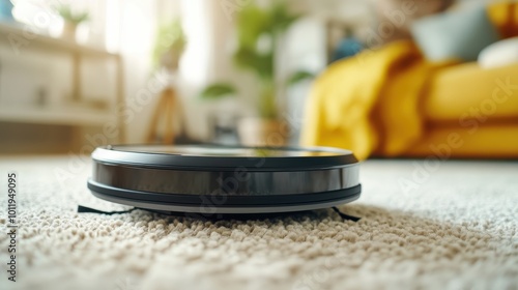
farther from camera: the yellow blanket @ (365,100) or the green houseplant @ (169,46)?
The green houseplant.
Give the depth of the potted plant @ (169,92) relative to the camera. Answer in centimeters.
Roughly 308.0 cm.
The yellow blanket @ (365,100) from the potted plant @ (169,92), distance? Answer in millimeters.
Roughly 1248 mm.
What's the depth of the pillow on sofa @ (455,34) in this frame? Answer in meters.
Roughly 2.706 m.
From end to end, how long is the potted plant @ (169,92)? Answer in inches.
Roughly 29.1 in.
